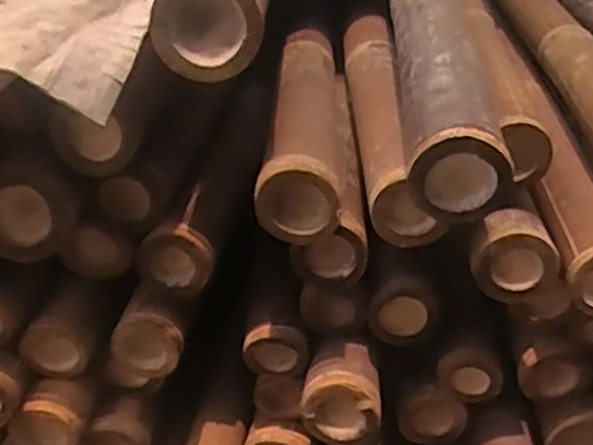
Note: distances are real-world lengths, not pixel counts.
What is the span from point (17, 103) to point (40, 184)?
0.08 metres

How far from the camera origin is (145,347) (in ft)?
2.42

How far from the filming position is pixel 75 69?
0.57 meters

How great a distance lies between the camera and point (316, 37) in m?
0.99

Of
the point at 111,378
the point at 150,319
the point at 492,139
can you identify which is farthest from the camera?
the point at 111,378

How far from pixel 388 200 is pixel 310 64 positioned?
0.30m

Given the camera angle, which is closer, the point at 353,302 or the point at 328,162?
the point at 328,162

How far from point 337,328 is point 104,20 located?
384mm

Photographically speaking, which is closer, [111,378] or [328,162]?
[328,162]

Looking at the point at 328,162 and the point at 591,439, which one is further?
the point at 591,439

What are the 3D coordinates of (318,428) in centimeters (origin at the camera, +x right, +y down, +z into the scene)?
(2.3, 21.5, 75.0)

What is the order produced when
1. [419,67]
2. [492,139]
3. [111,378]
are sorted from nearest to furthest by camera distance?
1. [492,139]
2. [419,67]
3. [111,378]

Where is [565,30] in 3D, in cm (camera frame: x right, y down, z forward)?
(32.7, -23.4, 86.8)

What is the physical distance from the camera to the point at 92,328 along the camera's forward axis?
0.79 metres

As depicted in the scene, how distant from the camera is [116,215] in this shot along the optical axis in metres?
0.72

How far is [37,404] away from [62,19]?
1.323 feet

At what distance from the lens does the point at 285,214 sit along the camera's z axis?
2.144 feet

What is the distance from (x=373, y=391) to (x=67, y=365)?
324 mm

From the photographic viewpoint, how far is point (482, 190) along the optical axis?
0.56 m

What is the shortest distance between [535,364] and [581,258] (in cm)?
18.1

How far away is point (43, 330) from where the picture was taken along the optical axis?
29.02 inches

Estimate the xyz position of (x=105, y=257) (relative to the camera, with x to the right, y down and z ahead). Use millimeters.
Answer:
(-207, 38, 788)

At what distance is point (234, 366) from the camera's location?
93.3 centimetres
